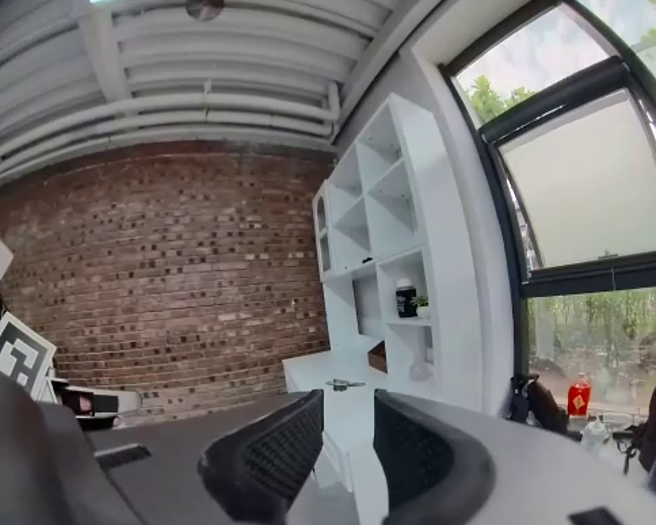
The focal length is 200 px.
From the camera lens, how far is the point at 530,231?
2.445ft

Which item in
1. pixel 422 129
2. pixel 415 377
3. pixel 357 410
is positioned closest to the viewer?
pixel 357 410

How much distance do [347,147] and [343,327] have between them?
1527mm

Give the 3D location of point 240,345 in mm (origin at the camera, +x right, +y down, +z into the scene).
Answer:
(-607, 547, 1286)

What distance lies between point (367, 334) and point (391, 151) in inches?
46.60

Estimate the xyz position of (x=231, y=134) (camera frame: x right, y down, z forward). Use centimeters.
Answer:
(-79.3, -104.1, 150.4)

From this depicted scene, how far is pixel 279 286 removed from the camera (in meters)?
1.469

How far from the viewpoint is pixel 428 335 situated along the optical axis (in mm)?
840

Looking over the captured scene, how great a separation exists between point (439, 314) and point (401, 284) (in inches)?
9.34

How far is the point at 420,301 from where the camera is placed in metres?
0.654

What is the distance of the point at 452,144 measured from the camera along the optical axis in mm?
780

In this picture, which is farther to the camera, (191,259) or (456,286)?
(191,259)

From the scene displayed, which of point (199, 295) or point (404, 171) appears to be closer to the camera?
point (404, 171)

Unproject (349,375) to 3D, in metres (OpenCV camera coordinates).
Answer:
(0.089, 0.513, 0.845)

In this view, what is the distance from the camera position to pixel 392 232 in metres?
0.894

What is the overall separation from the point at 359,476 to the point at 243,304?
4.019 feet

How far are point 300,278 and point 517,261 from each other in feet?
4.459

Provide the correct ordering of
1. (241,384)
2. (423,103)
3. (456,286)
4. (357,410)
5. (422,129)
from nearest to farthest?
1. (357,410)
2. (456,286)
3. (422,129)
4. (423,103)
5. (241,384)

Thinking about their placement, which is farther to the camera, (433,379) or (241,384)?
(241,384)

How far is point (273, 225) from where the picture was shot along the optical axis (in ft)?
5.065

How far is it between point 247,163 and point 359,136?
103.9cm

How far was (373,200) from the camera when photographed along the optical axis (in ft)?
2.927

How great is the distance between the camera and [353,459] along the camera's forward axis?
359mm
